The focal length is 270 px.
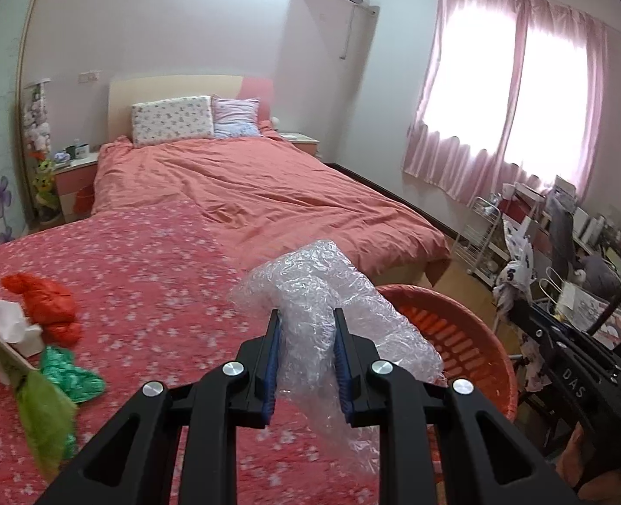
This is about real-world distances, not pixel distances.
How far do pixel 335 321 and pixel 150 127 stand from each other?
2143 millimetres

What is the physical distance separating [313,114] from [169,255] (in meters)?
2.864

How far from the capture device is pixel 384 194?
283.9 cm

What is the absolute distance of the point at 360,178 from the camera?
3.058 metres

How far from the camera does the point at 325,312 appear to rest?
4.70 inches

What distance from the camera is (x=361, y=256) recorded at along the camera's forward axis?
882mm

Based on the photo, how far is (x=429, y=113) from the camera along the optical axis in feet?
7.025

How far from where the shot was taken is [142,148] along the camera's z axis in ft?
5.124

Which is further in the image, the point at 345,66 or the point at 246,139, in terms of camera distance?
the point at 345,66

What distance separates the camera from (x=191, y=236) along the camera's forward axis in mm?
382

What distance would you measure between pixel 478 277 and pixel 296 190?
1.579m

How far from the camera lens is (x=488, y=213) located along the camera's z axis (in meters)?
1.617

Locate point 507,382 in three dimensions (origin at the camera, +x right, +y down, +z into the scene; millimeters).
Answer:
(267, 176, 256)

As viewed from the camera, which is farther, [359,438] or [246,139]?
[246,139]

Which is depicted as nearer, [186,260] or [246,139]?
[186,260]

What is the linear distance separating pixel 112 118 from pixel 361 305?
7.699 feet

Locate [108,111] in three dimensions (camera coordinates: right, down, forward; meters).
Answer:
(-1.588, -1.110, 1.429)

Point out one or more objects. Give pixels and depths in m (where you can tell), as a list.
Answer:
- bed (257, 194): 1.183 m
- white tissue box (9, 328)
- dark green wrapper (70, 372)
- tabletop (157, 272): 0.304 m
- red bag (44, 302)
- light green bag (44, 420)
